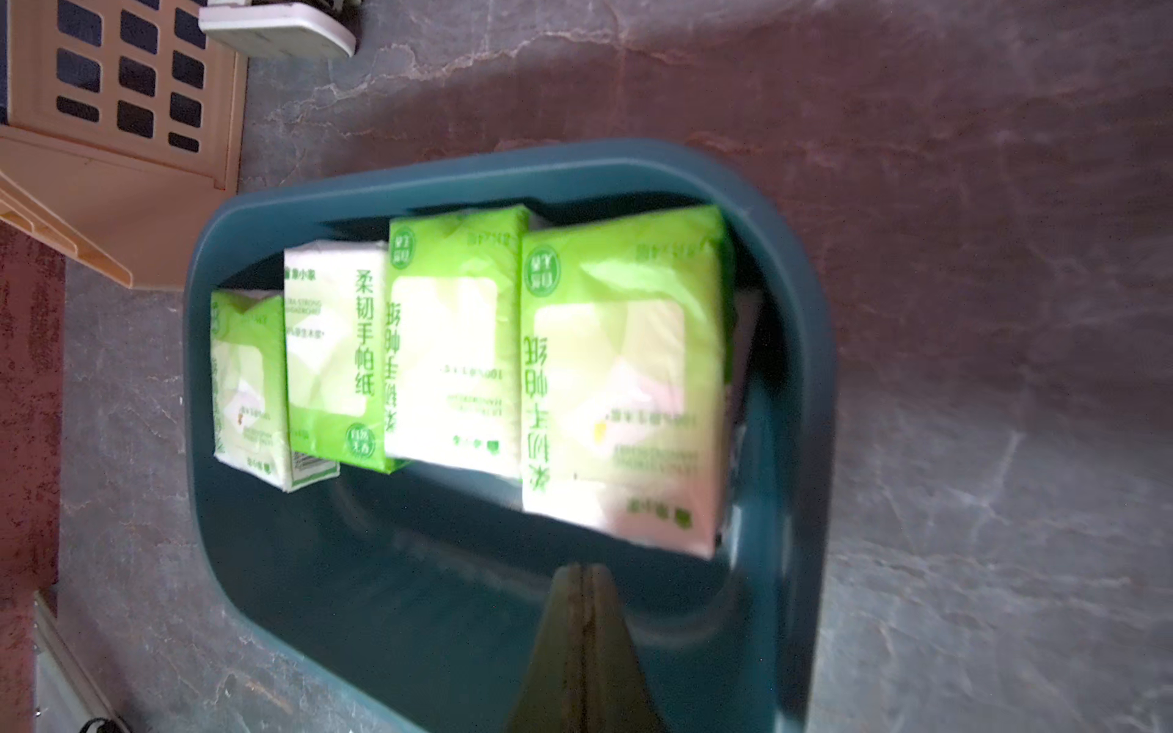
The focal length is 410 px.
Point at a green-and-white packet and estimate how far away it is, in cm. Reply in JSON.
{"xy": [250, 416], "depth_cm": 16.7}
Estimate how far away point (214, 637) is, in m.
0.32
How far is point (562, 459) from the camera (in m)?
0.11
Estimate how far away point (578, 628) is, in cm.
7.5
